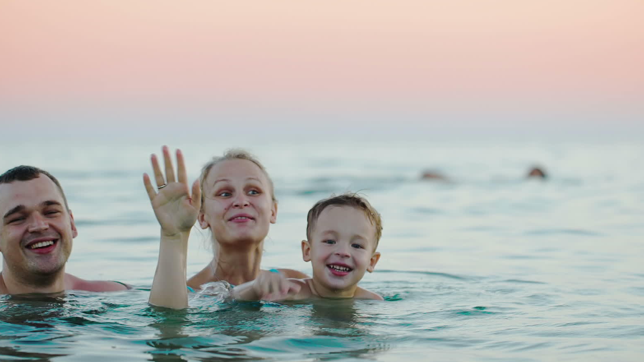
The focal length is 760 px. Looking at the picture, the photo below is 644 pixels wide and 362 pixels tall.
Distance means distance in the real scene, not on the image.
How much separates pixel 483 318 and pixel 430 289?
152 centimetres

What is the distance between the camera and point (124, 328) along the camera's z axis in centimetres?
497

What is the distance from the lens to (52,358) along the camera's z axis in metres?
4.22

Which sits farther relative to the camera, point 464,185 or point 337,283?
point 464,185

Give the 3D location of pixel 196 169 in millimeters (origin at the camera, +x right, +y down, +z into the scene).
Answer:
(-5061, -480, 30731)

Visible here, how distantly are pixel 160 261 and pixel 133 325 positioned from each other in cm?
72

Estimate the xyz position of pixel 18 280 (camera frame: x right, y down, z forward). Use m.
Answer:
(-2.32, 0.77, 5.87)

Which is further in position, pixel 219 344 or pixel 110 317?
pixel 110 317

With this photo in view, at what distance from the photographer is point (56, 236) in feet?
18.3

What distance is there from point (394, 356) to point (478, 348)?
60 centimetres

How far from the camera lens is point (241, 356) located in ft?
14.1

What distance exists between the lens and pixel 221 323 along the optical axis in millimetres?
5126

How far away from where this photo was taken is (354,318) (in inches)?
215

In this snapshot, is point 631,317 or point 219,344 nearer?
point 219,344

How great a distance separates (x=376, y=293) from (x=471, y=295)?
85 cm

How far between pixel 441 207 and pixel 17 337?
12.5 metres

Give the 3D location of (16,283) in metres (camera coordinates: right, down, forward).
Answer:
(-2.35, 0.79, 5.90)

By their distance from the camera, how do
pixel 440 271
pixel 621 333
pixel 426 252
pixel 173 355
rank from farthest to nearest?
pixel 426 252
pixel 440 271
pixel 621 333
pixel 173 355

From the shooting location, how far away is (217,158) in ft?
22.5

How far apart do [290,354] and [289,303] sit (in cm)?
151

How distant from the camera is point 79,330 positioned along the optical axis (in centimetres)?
489

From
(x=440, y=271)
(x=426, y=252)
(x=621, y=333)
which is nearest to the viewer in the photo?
(x=621, y=333)

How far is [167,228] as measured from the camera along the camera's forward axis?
4452mm
